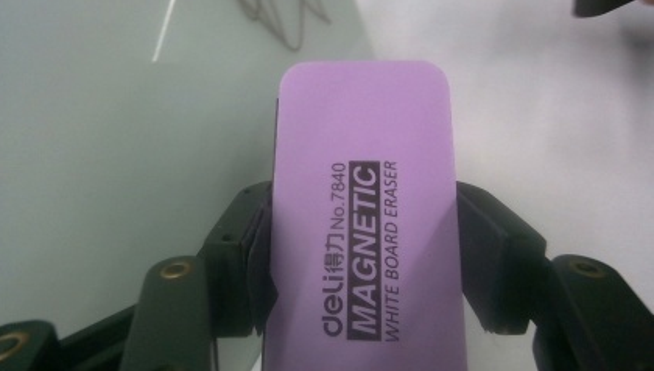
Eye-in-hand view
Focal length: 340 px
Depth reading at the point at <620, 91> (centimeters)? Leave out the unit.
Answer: 23.8
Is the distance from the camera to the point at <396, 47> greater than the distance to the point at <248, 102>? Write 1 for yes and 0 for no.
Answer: 1
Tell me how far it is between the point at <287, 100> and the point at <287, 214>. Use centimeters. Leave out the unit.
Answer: 3.0
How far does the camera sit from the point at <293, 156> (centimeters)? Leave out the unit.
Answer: 8.6
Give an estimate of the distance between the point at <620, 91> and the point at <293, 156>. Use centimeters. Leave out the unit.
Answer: 27.2
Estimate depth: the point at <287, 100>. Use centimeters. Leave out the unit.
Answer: 9.0
